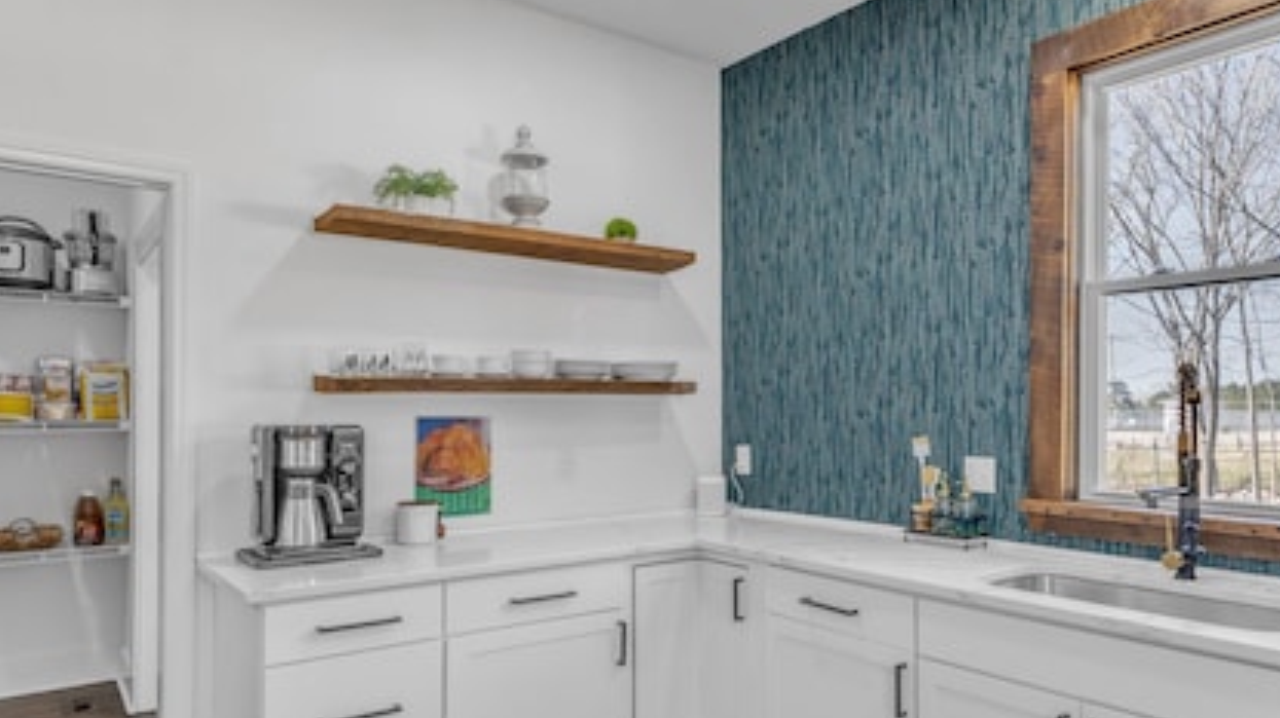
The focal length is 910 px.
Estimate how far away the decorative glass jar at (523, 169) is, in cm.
319.7
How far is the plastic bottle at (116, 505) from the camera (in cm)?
420.7
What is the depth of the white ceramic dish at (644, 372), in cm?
348.8
